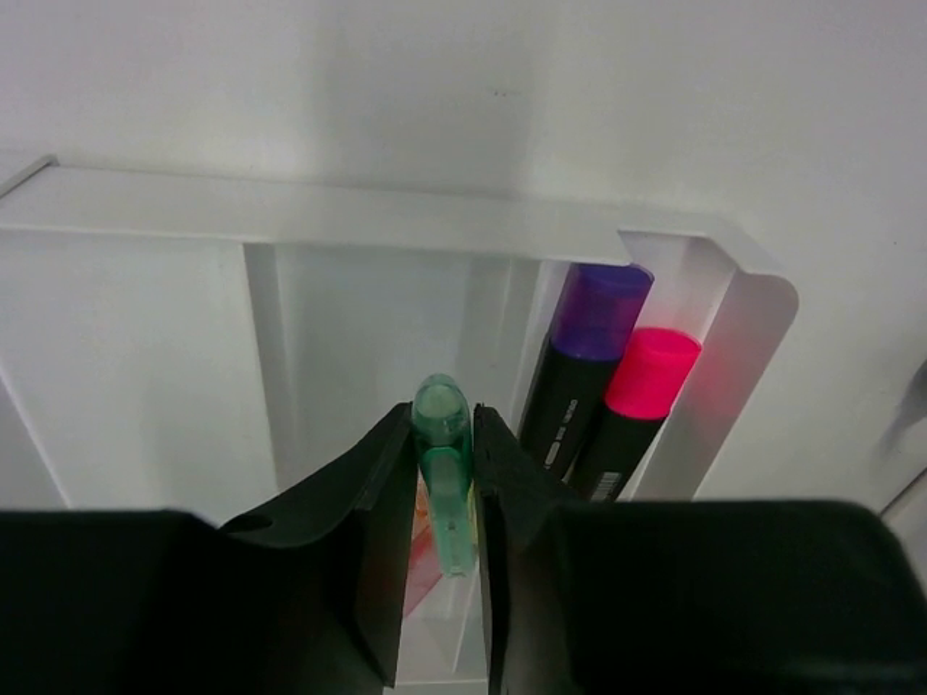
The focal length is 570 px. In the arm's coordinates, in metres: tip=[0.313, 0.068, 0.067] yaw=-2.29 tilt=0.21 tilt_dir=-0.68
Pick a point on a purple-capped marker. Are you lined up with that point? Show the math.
Purple-capped marker: pixel (587, 355)
Spot straight below the gripper: (443, 418)
Error right in the image ≈ 0.048 m
Error up in the image ≈ -0.017 m (as if seen from straight overhead; perspective puts the point's pixel above the landing spot)
Image right, in the arm's axes = (cos(yaw), sin(yaw)) = (cos(-2.29), sin(-2.29)) = (-0.659, -0.752)
Image up, in the arm's axes = (-sin(yaw), cos(yaw)) = (0.752, -0.659)
Move = error right × image right + error up × image up = 0.048 × (-0.659, -0.752) + (-0.017) × (0.752, -0.659) = (-0.044, -0.025) m
Target = tip + move = (0.313, 0.068) + (-0.044, -0.025) = (0.269, 0.043) m
Distance to move = √((-0.044)² + (-0.025)²) = 0.051 m
Lined up (within 0.02 m)? 0.051 ≥ 0.02, so no
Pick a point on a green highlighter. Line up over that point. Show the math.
Green highlighter: pixel (442, 423)
Spot straight below the gripper: (443, 418)
Error right in the image ≈ 0.002 m
Error up in the image ≈ 0.019 m
Image right, in the arm's axes = (cos(yaw), sin(yaw)) = (cos(-2.29), sin(-2.29)) = (-0.659, -0.752)
Image up, in the arm's axes = (-sin(yaw), cos(yaw)) = (0.752, -0.659)
Move = error right × image right + error up × image up = 0.002 × (-0.659, -0.752) + 0.019 × (0.752, -0.659) = (0.013, -0.014) m
Target = tip + move = (0.313, 0.068) + (0.013, -0.014) = (0.326, 0.054) m
Distance to move = √(0.013² + (-0.014)²) = 0.019 m
Already lined up (within 0.02 m)? 0.019 < 0.02, so yes
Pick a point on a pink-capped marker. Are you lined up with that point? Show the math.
Pink-capped marker: pixel (642, 388)
Spot straight below the gripper: (443, 418)
Error right in the image ≈ 0.070 m
Error up in the image ≈ -0.033 m (as if seen from straight overhead; perspective puts the point's pixel above the landing spot)
Image right, in the arm's axes = (cos(yaw), sin(yaw)) = (cos(-2.29), sin(-2.29)) = (-0.659, -0.752)
Image up, in the arm's axes = (-sin(yaw), cos(yaw)) = (0.752, -0.659)
Move = error right × image right + error up × image up = 0.070 × (-0.659, -0.752) + (-0.033) × (0.752, -0.659) = (-0.071, -0.031) m
Target = tip + move = (0.313, 0.068) + (-0.071, -0.031) = (0.242, 0.037) m
Distance to move = √((-0.071)² + (-0.031)²) = 0.077 m
Lined up (within 0.02 m)? 0.077 ≥ 0.02, so no
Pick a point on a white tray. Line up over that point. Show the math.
White tray: pixel (362, 217)
Spot straight below the gripper: (443, 418)
Error right in the image ≈ -0.022 m
Error up in the image ≈ 0.039 m
Image right, in the arm's axes = (cos(yaw), sin(yaw)) = (cos(-2.29), sin(-2.29)) = (-0.659, -0.752)
Image up, in the arm's axes = (-sin(yaw), cos(yaw)) = (0.752, -0.659)
Move = error right × image right + error up × image up = -0.022 × (-0.659, -0.752) + 0.039 × (0.752, -0.659) = (0.044, -0.009) m
Target = tip + move = (0.313, 0.068) + (0.044, -0.009) = (0.357, 0.059) m
Distance to move = √(0.044² + (-0.009)²) = 0.045 m
Already lined up (within 0.02 m)? 0.045 ≥ 0.02, so no
